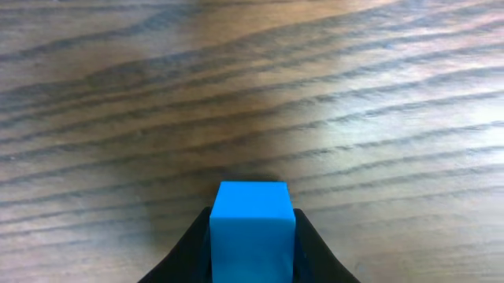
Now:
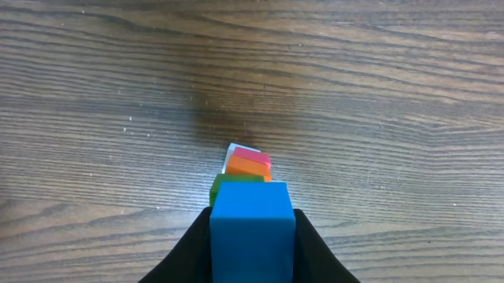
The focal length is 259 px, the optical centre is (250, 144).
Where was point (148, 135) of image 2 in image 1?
out of view
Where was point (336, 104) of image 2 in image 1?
out of view
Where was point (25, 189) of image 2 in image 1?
out of view
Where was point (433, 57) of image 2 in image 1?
out of view
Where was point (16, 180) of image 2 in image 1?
out of view
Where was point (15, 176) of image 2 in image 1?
out of view
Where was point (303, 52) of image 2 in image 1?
out of view
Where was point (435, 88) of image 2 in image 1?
out of view
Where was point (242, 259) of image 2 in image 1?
moved
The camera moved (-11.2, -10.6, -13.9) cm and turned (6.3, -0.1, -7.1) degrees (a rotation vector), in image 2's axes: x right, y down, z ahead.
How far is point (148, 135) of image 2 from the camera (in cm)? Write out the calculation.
Match in image 1: out of view, so can't triangulate
Depth by eye ≈ 21.9 cm
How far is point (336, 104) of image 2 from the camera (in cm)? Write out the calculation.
Match in image 1: out of view, so can't triangulate
Depth by eye ≈ 21.3 cm
